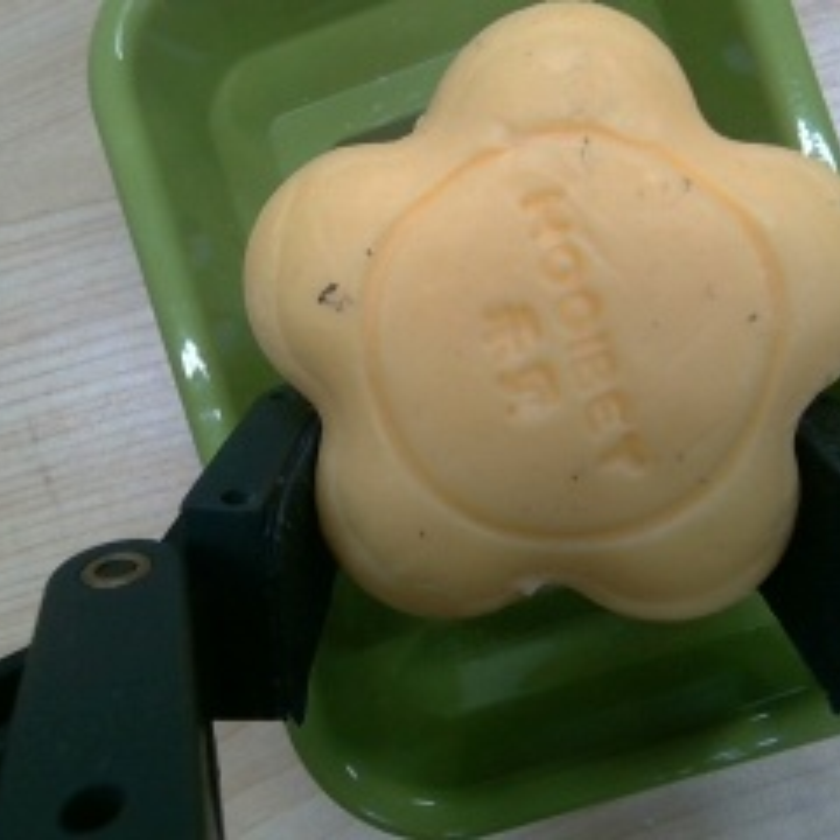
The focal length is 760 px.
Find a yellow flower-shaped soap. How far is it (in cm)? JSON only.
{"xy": [561, 281], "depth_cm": 6.5}
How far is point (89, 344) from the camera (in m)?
0.141
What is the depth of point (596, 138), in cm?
6.5
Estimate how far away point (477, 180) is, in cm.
6.6
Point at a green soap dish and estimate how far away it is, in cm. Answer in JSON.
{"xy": [509, 715], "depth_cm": 11.5}
